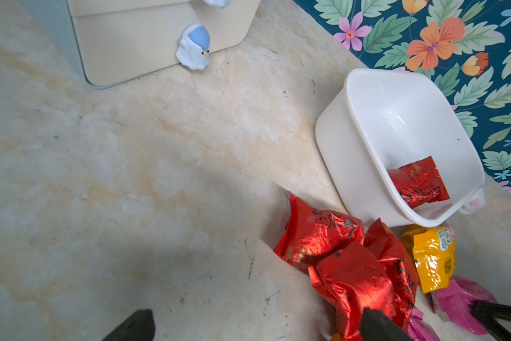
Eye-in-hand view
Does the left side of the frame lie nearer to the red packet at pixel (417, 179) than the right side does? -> No.
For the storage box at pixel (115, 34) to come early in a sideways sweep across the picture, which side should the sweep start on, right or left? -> Left.
